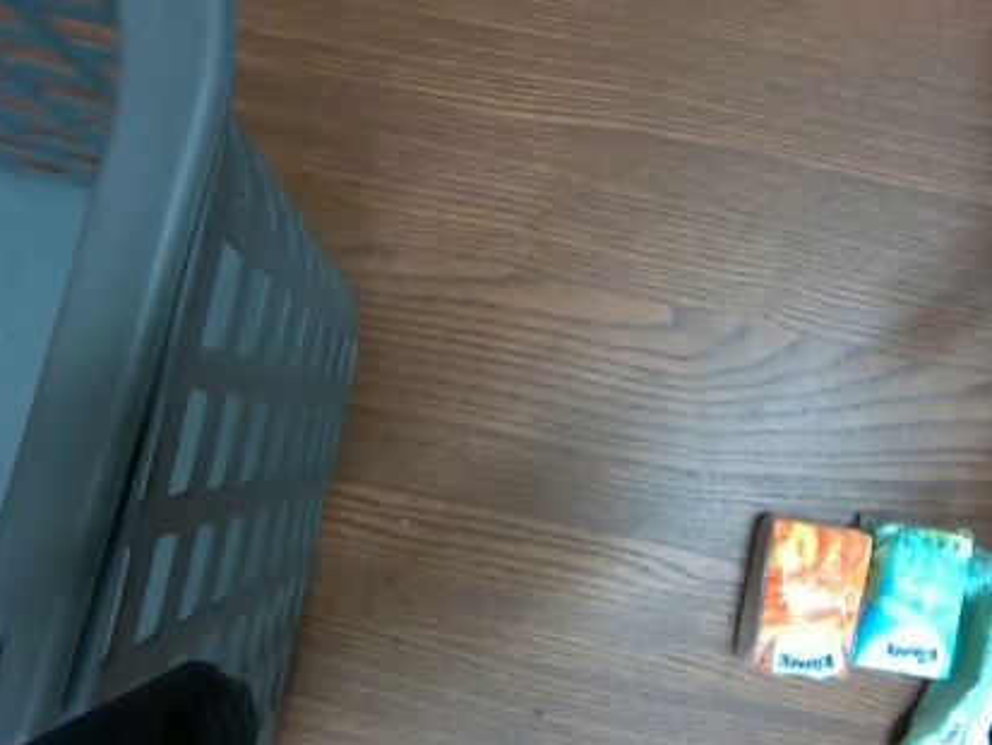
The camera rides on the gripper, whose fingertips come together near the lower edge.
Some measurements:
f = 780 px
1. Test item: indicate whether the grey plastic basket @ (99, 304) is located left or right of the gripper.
left
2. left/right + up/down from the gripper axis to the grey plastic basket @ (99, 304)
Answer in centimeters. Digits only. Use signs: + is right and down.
(-7.6, -3.9)
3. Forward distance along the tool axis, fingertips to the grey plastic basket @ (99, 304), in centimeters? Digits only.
4.1
